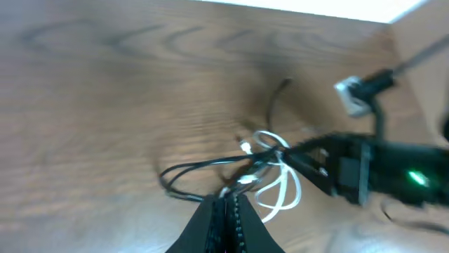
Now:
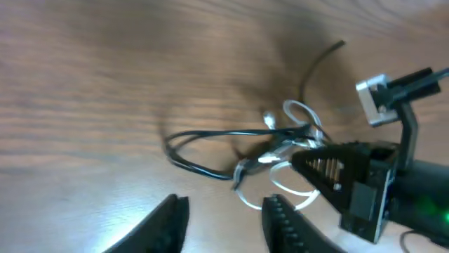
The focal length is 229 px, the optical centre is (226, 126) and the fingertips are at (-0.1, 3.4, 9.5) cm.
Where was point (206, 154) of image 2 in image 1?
[196, 183]
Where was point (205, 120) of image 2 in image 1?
[192, 155]
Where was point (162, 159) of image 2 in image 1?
[159, 193]
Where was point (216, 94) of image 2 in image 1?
[198, 132]
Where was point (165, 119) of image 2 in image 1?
[158, 159]
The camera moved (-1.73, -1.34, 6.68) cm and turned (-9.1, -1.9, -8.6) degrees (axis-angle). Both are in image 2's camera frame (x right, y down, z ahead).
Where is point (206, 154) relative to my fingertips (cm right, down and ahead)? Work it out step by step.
Match in image 1: (196, 183)
Lens distortion: small
Corrected for the turn = (196, 183) rotated by (9.1, 1.9, 8.6) degrees = (199, 141)
Shift in y = 141 − 154 = -13 px
Pixels from centre = 141 − 126 = 15 px
Depth = (focal length × move down − pixels from centre × move ahead) / shift = (229 × (-1.34) − 15 × 6.68) / (-13) = (-306.86 − 100.2) / (-13) = -407.06 / (-13) = 31.3 cm
Right of the camera = (x − centre x) × depth / focal length = (206 − 226) × 31.3 / 229 = -2.7 cm
Down from the camera = (y − centre y) × depth / focal length = (154 − 126) × 31.3 / 229 = 3.8 cm
From the fingertips = (right, down, depth) − fingertips = (-2.7, 3.8, 31.3) − (-0.1, 3.4, 9.5) = (-2.6, 0.4, 21.8) cm
Is that point where the fingertips would close? no
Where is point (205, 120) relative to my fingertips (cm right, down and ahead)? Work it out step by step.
Match in image 1: (192, 155)
Lens distortion: small
Corrected for the turn = (192, 155) rotated by (9.1, 1.9, 8.6) degrees = (199, 114)
Shift in x = 199 − 205 = -6 px, too small to triangulate
Depth by eye ≈ 31.9 cm
Right of the camera = (x − centre x) × depth / focal length = (205 − 226) × 31.9 / 229 = -2.9 cm
Down from the camera = (y − centre y) × depth / focal length = (120 − 126) × 31.9 / 229 = -0.8 cm
From the fingertips = (right, down, depth) − fingertips = (-2.9, -0.8, 31.9) − (-0.1, 3.4, 9.5) = (-2.8, -4.2, 22.4) cm
Is that point where the fingertips would close? no
